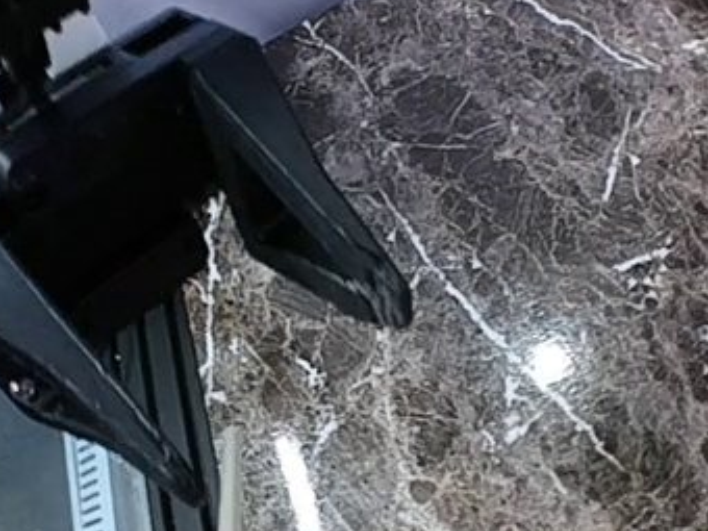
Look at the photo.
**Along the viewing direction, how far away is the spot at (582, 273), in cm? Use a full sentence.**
In this image, the depth of the spot at (582, 273) is roughly 45.7 centimeters.

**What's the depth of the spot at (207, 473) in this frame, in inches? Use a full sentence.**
The spot at (207, 473) has a depth from the camera of 18.6 inches.

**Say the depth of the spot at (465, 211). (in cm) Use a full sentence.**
The spot at (465, 211) lies at roughly 51.7 centimeters from the camera.

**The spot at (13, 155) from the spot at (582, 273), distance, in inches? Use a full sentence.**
The distance of the spot at (13, 155) from the spot at (582, 273) is about 15.2 inches.

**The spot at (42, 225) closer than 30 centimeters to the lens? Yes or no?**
yes

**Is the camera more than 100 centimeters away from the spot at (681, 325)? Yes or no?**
no

